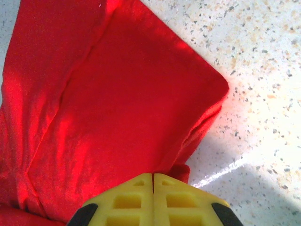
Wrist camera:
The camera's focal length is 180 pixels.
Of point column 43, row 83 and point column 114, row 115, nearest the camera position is point column 114, row 115.
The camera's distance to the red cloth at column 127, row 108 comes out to 20 centimetres.
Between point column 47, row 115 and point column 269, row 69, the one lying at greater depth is point column 47, row 115.
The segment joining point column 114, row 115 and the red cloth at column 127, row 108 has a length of 2 centimetres.
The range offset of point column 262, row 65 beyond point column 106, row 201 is 7 centimetres.
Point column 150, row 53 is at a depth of 17 centimetres.
